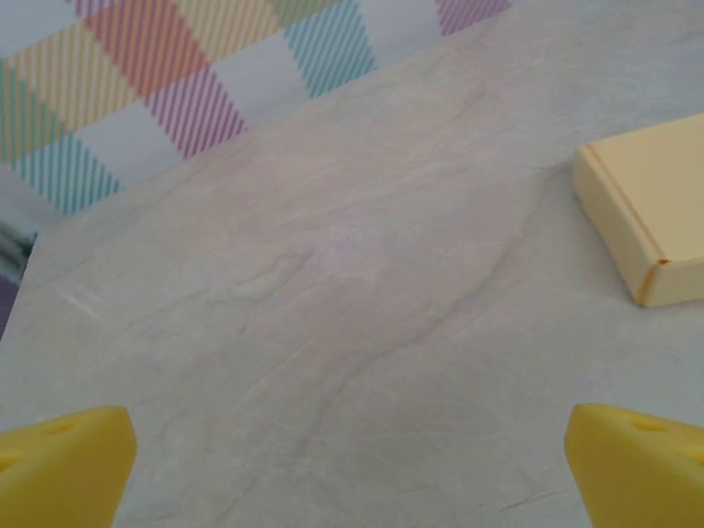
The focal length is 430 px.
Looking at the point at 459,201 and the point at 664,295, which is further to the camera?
the point at 459,201

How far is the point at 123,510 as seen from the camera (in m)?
0.27

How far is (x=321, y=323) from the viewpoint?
0.31 m

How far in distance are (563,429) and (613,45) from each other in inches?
14.19

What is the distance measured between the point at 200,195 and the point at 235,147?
77 millimetres

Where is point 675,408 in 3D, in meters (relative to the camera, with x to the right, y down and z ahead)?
(0.162, 0.070, 0.210)

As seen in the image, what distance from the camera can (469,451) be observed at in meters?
0.23

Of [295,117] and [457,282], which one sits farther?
[295,117]

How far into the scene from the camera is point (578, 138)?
1.112 ft

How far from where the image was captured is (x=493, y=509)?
210 mm

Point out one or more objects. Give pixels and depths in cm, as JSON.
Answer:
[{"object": "orange box", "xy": [649, 204], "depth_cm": 23.4}]

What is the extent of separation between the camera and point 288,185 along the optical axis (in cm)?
42.4

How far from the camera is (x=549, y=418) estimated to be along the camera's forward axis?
226mm

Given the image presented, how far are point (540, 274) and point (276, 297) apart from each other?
0.19 metres

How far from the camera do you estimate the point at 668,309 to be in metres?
0.24

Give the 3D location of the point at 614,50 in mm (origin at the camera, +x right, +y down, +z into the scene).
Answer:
(245, -196, 389)

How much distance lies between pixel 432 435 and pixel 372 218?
0.593 feet

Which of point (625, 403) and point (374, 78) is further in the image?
point (374, 78)
